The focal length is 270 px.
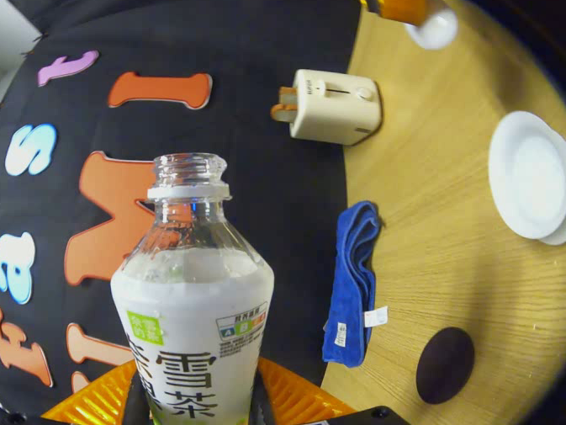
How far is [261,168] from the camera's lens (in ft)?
1.987

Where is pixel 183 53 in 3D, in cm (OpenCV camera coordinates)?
(-22.3, -51.4, 59.4)

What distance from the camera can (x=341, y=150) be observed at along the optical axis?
662 millimetres

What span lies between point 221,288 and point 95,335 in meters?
0.607

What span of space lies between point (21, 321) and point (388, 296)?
938 millimetres

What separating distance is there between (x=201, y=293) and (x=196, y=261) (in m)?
0.012

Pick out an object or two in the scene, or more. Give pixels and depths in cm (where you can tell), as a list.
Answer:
- toaster (335,105): 43.8 cm
- uncapped water bottle (193,312)

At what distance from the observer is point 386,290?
0.374 m

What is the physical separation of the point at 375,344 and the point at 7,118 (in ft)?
4.583

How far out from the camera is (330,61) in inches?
23.84

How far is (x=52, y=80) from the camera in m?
0.602

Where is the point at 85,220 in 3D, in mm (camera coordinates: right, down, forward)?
(-459, 13, 508)

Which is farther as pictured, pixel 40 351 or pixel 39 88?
pixel 39 88

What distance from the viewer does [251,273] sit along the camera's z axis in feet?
0.262

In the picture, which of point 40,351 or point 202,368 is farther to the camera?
point 40,351

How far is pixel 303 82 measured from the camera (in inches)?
16.98

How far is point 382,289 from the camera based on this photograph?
0.388 m
